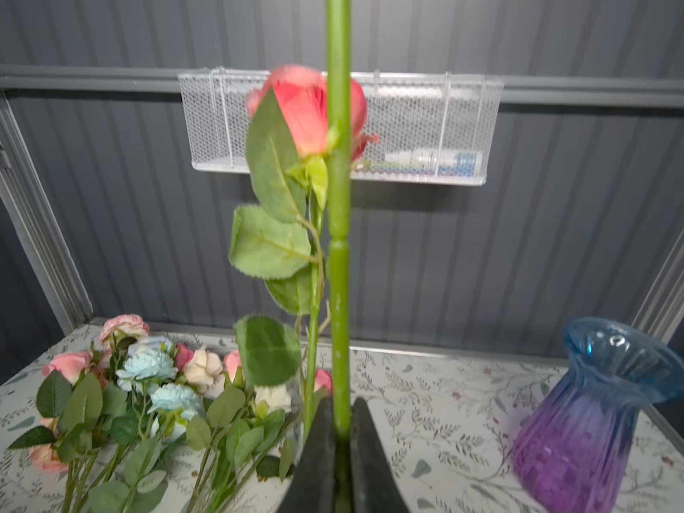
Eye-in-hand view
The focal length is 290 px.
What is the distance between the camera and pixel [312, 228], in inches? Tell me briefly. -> Measured from the camera, pixel [312, 228] is 6.1 in away.
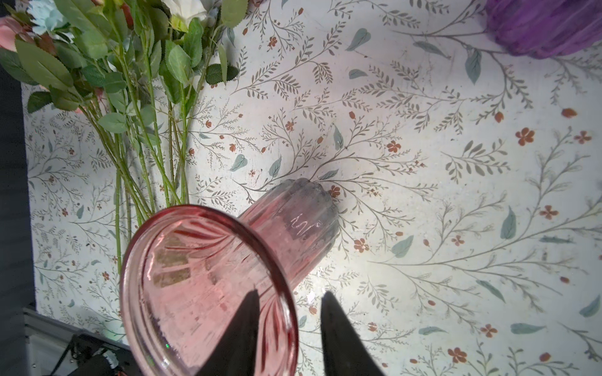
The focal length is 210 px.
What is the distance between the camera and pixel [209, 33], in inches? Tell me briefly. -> Measured from the camera, pixel [209, 33] is 11.7 in away.
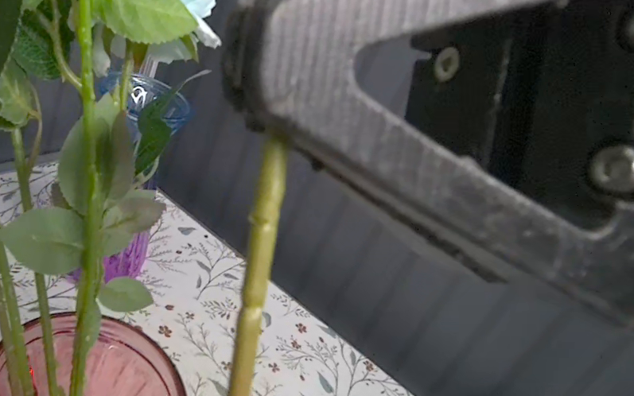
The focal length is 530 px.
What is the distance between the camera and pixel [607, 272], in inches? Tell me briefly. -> Measured from the camera, pixel [607, 272] is 3.9 in away.
